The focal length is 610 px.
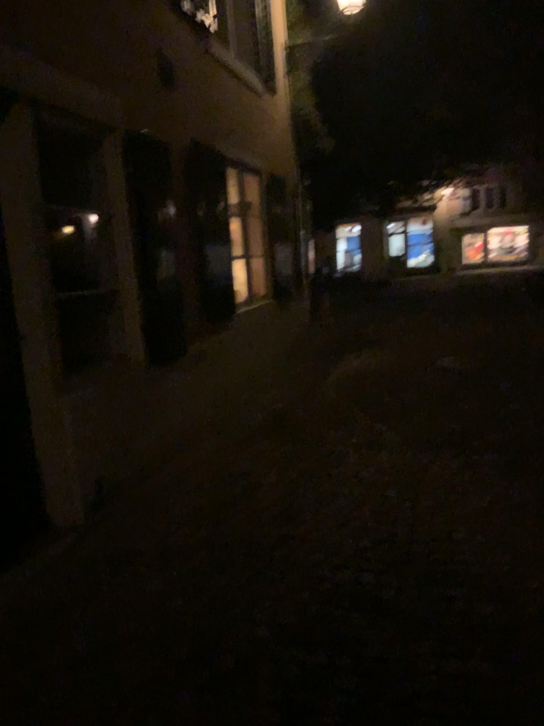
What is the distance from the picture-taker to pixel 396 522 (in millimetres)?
3285

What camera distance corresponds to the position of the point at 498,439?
13.6ft

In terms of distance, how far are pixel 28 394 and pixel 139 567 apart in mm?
1071

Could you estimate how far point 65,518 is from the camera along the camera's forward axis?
3275 mm

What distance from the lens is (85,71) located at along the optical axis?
348 cm

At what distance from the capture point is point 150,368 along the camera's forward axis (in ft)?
13.5

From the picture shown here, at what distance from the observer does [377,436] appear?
14.5ft

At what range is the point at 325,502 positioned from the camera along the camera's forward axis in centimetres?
358

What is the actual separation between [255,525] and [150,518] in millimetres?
603

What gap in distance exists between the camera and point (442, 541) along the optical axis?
3025 millimetres

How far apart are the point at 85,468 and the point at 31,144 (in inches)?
67.8

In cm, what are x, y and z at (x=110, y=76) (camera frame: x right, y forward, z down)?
(-98, 371, -170)

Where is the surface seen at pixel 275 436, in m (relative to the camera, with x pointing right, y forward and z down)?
(0.03, 4.57, 0.61)

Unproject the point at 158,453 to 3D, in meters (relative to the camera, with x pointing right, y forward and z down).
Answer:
(-0.77, 4.18, 0.68)

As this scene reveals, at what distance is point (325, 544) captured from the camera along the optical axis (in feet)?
10.2
